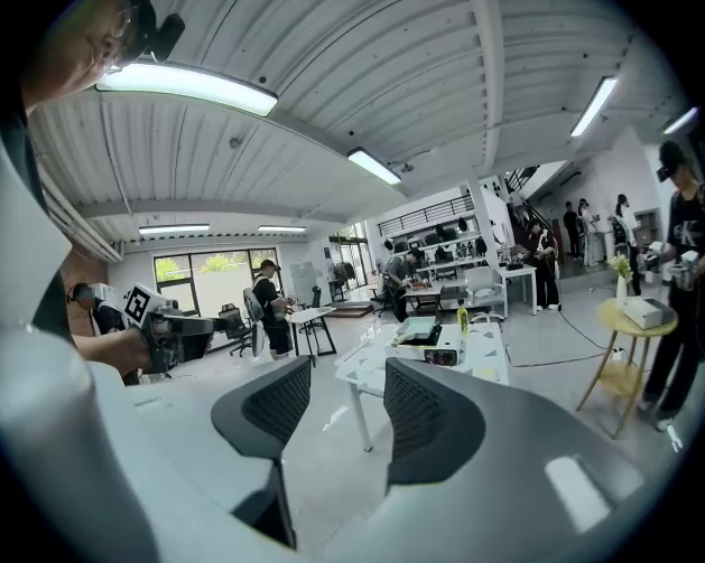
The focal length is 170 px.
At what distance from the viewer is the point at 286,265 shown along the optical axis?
527.5 centimetres

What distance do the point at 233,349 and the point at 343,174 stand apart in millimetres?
4247

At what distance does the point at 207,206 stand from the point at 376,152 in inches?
110.73

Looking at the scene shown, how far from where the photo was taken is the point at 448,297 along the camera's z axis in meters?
3.44

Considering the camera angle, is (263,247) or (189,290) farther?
(263,247)

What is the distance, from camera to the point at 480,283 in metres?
2.42

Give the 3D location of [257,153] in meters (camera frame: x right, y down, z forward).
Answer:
(-1.145, -1.546, 1.604)

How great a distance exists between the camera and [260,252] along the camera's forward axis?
5.09 meters

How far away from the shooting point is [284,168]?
2053 mm

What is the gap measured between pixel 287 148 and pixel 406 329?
2.31 metres

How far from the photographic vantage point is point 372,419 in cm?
130.3

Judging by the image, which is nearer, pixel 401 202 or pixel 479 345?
pixel 479 345

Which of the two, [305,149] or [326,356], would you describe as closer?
[305,149]

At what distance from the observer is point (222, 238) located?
3.98m

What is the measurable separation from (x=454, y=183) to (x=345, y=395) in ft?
13.95

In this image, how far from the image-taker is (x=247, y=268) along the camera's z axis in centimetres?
475.8

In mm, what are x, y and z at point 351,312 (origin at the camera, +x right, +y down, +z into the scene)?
(-31, 889, 4773)

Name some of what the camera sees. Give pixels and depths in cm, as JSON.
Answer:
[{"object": "pan", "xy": [418, 327], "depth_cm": 85.0}]
